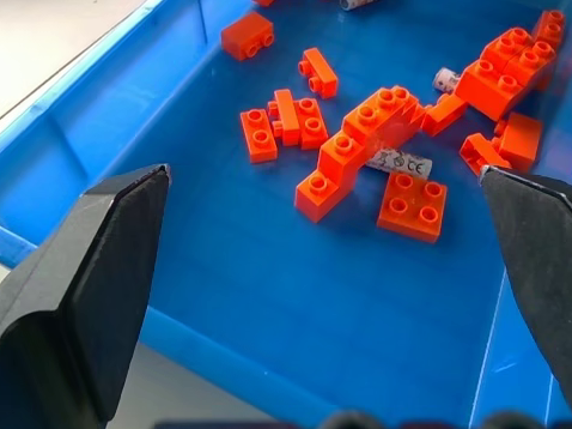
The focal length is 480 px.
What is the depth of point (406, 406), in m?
0.189
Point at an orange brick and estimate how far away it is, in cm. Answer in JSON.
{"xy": [412, 210], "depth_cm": 23.4}
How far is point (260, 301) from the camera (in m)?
0.215
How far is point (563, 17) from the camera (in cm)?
31.6
